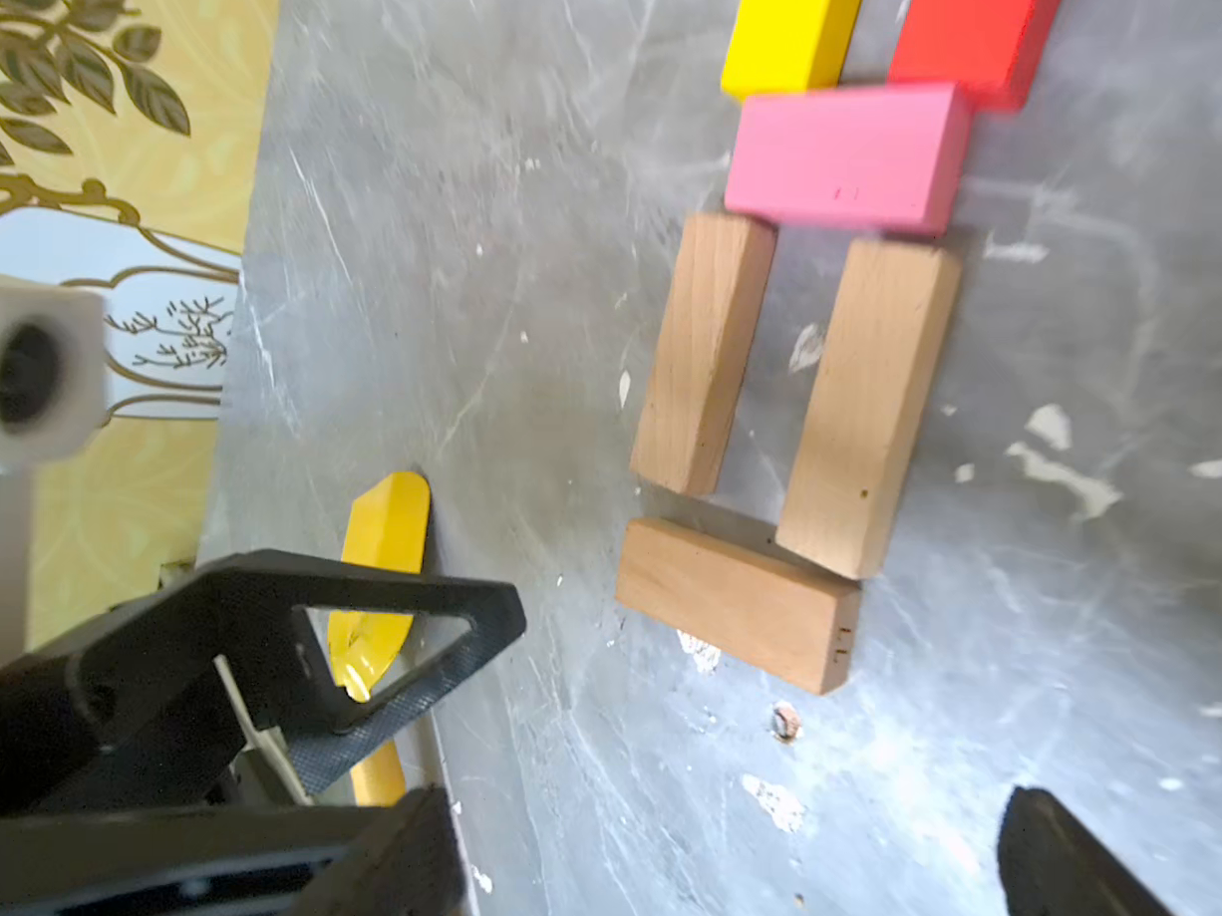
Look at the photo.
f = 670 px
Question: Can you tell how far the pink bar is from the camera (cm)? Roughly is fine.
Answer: 17 centimetres, roughly.

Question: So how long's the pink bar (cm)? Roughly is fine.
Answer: Approximately 6 centimetres.

